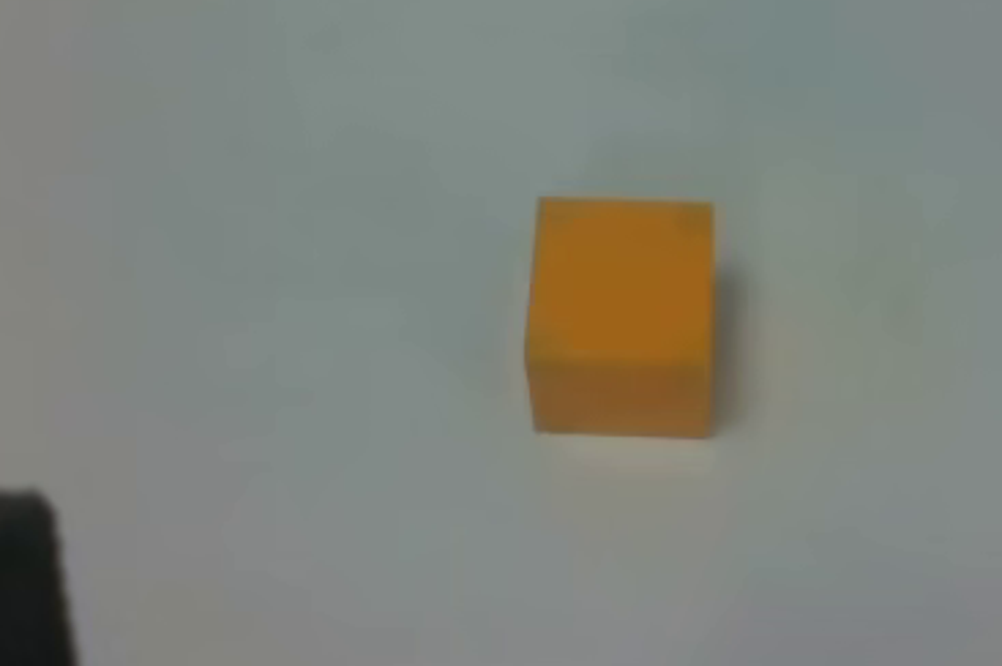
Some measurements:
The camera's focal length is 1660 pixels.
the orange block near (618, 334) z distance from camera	35.5 cm
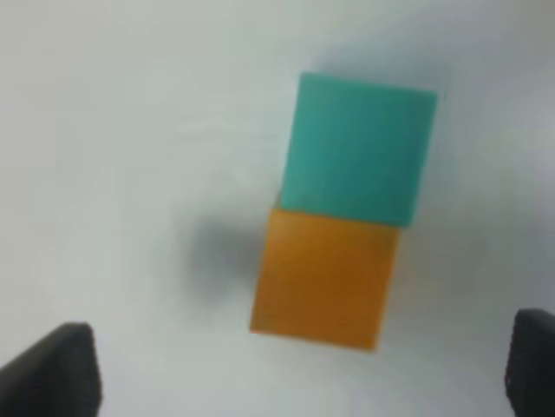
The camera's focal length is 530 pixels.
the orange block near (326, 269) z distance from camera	15.3 cm
